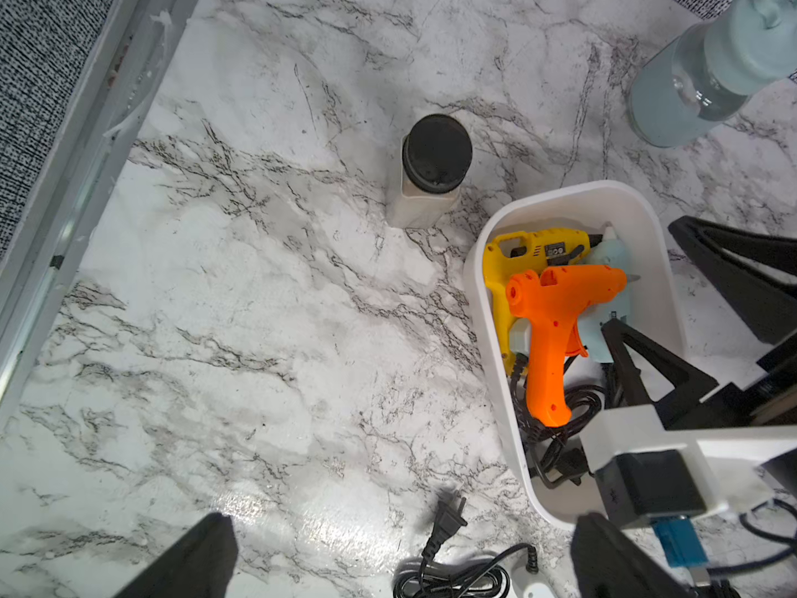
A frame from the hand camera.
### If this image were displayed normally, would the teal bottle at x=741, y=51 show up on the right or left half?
Right

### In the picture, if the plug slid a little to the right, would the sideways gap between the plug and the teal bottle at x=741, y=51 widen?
No

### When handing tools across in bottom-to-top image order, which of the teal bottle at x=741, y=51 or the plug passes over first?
The plug

